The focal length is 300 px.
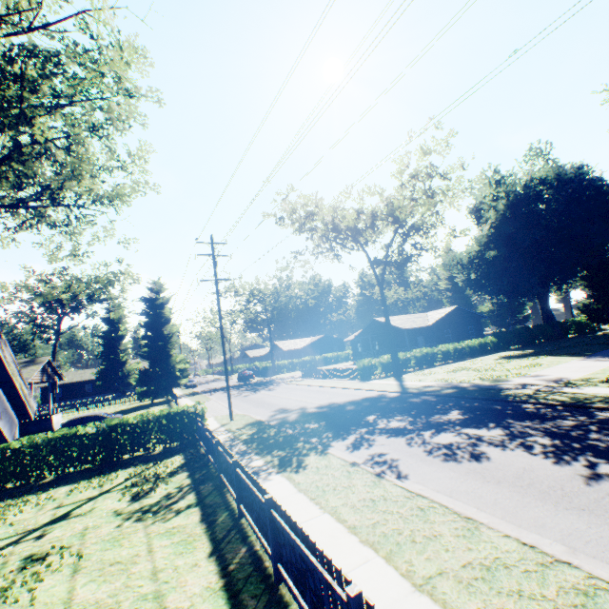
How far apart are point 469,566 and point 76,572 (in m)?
7.19

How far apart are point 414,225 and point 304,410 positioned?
16.7 meters

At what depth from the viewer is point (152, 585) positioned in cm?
526

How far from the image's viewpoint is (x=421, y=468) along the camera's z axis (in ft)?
27.1

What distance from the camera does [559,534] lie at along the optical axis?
5.03 meters

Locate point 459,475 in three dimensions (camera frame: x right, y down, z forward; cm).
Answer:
(383, 424, 755)

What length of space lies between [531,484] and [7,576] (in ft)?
36.0

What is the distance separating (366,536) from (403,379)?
71.1 feet

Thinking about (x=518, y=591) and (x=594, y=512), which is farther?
(x=594, y=512)

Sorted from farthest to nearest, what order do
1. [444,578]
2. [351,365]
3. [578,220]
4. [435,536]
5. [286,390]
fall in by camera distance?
1. [351,365]
2. [578,220]
3. [286,390]
4. [435,536]
5. [444,578]

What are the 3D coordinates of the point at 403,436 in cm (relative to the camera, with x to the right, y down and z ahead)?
(362, 480, 1109)

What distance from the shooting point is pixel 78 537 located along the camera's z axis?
734cm

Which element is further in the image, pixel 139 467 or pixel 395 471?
pixel 139 467

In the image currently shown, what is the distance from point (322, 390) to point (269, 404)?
554cm

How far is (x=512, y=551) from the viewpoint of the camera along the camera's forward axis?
4.66 metres

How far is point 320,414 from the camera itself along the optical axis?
667 inches

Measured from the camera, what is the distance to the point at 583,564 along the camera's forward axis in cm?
422

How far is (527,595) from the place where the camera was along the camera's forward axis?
12.7ft

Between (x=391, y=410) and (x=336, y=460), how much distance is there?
6.74m

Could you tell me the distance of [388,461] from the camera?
903 cm

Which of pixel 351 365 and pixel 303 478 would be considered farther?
pixel 351 365

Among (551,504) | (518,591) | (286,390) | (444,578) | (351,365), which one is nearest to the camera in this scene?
(518,591)

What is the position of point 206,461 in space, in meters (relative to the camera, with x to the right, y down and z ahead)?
(-3.80, 6.03, 11.73)
